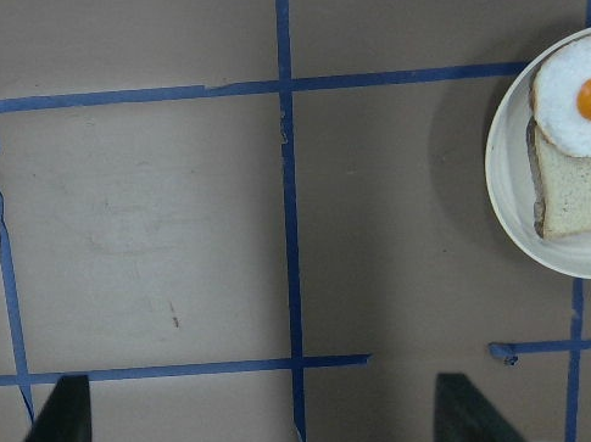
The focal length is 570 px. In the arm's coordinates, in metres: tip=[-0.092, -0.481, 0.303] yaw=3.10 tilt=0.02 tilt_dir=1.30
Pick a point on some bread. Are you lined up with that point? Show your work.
Bread: pixel (567, 208)
Going straight down, the gripper lands at: (233, 205)
Gap right in the picture ≈ 0.263 m
Gap up in the picture ≈ -0.006 m
Picture right, in the arm's axes = (cos(yaw), sin(yaw)) = (cos(3.10), sin(3.10)) = (-0.999, 0.042)
Picture up, in the arm's axes = (-sin(yaw), cos(yaw)) = (-0.042, -0.999)
Move = gap right × picture right + gap up × picture up = 0.263 × (-0.999, 0.042) + (-0.006) × (-0.042, -0.999) = (-0.262, 0.017) m
New position = tip + move = (-0.092, -0.481) + (-0.262, 0.017) = (-0.354, -0.464) m
Distance to move = √((-0.262)² + 0.017²) = 0.263 m
Lined up (within 0.02 m)? 0.263 ≥ 0.02, so no
